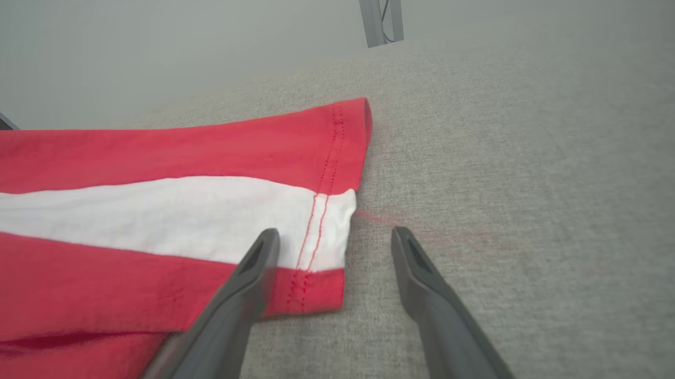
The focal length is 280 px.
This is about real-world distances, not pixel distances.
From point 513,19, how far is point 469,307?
0.860 ft

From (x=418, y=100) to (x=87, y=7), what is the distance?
0.716 m

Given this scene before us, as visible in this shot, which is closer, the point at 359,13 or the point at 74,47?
the point at 359,13

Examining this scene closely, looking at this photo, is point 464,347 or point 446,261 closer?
point 464,347

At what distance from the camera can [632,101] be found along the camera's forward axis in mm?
130

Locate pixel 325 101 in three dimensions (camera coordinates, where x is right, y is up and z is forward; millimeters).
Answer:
(-10, 64, 210)

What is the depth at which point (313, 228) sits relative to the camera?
0.109 meters

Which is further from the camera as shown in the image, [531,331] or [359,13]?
[359,13]

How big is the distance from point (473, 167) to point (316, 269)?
0.082 metres

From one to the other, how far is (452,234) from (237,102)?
22.9 centimetres

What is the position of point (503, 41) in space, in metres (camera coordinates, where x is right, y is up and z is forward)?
(0.121, 0.108, 0.211)

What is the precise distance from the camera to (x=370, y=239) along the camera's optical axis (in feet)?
0.368

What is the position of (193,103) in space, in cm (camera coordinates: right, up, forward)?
(-15.6, 9.3, 30.3)

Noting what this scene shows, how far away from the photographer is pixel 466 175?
12.2cm

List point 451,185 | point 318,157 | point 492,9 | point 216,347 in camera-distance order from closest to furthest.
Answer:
1. point 216,347
2. point 451,185
3. point 318,157
4. point 492,9

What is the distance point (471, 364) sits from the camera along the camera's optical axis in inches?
2.18

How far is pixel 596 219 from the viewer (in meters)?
0.094

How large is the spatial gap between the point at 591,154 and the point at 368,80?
0.485 feet

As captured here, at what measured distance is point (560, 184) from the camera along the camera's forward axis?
107 mm

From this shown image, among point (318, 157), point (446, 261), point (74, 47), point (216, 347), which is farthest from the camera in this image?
point (74, 47)

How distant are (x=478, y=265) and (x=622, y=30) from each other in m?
0.210

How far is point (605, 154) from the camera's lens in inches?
4.41

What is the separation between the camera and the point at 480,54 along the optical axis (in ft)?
0.668
